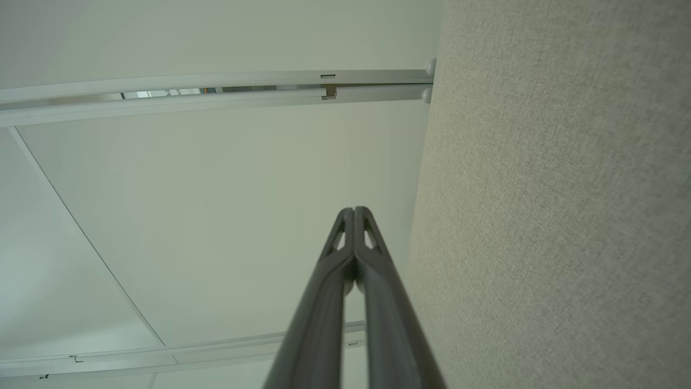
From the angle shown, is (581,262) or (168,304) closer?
(581,262)

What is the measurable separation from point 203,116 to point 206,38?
0.185m

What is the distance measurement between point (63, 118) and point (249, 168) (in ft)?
1.520

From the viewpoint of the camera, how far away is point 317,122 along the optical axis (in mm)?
720

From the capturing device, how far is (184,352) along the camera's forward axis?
3.776 feet

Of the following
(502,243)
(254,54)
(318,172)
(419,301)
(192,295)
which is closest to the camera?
(502,243)

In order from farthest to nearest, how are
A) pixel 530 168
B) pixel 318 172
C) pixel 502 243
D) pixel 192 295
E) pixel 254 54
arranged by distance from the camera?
pixel 192 295
pixel 318 172
pixel 254 54
pixel 502 243
pixel 530 168

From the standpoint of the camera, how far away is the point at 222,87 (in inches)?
25.68

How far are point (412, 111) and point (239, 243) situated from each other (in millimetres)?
700

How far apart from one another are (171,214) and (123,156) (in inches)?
8.34

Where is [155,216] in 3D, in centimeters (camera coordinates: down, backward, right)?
(7.6, -82.3, -58.4)

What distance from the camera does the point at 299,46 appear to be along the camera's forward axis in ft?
2.026

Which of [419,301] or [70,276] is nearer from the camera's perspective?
[419,301]

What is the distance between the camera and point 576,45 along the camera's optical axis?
0.509 ft

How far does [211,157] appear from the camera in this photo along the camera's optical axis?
2.440ft

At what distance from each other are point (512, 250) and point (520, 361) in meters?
0.093

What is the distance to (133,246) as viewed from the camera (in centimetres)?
87.4

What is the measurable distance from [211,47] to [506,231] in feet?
2.254

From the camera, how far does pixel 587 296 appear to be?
0.515 ft

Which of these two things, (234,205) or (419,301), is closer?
(419,301)

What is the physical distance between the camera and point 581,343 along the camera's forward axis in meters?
0.162

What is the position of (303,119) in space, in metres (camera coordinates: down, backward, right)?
(-0.194, -0.711, -0.106)

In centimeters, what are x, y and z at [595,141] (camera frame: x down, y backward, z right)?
(-3.0, -14.8, 14.6)
